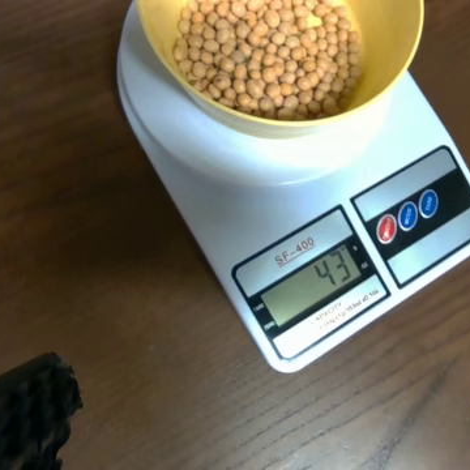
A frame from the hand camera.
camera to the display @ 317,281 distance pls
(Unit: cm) Around 21.9 cm.
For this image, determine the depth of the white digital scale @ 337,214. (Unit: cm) Around 22.3 cm.
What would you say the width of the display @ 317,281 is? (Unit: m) Around 0.018 m.
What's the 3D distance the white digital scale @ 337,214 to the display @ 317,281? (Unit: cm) Around 3.6 cm.
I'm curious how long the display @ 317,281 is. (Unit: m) Around 0.051 m.
